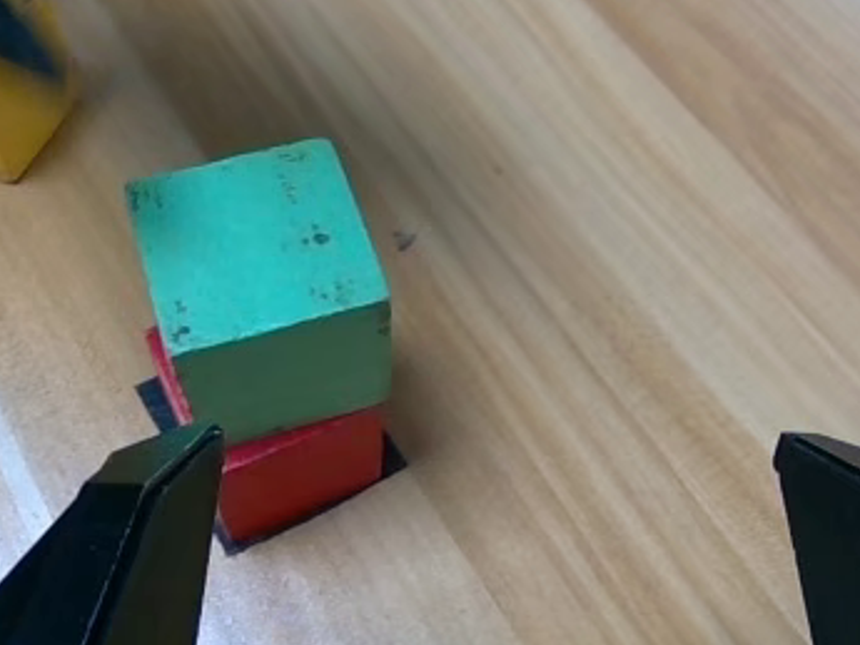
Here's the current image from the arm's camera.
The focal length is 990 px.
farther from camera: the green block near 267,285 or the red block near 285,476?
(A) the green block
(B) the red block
B
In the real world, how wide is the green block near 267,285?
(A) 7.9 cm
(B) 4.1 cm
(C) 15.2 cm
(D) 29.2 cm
B
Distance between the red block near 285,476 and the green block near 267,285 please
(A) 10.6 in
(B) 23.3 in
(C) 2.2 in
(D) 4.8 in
C
